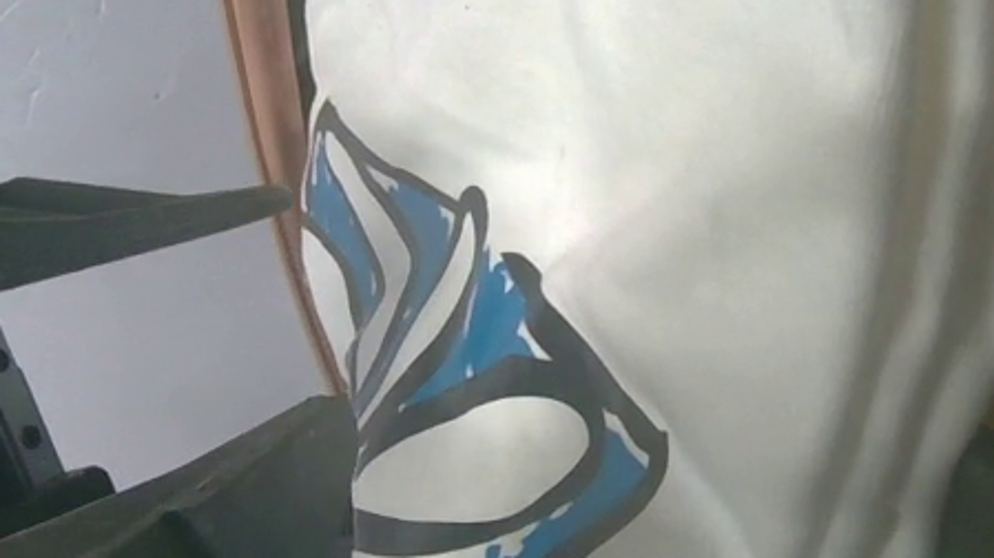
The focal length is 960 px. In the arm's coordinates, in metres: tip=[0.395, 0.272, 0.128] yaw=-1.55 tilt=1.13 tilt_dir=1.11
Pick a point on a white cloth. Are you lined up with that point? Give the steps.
White cloth: pixel (696, 14)
Where the gripper would land if lowered vertically: (618, 411)
Error right in the image ≈ 0.010 m
Error up in the image ≈ 0.062 m
Image right, in the arm's axes = (cos(yaw), sin(yaw)) = (cos(-1.55), sin(-1.55)) = (0.021, -1.000)
Image up, in the arm's axes = (-sin(yaw), cos(yaw)) = (1.000, 0.021)
Move = error right × image right + error up × image up = 0.010 × (0.021, -1.000) + 0.062 × (1.000, 0.021) = (0.062, -0.009) m
New position = tip + move = (0.395, 0.272) + (0.062, -0.009) = (0.457, 0.263) m
Distance to move = √(0.062² + (-0.009)²) = 0.063 m
Lined up (within 0.02 m)? 0.063 ≥ 0.02, so no
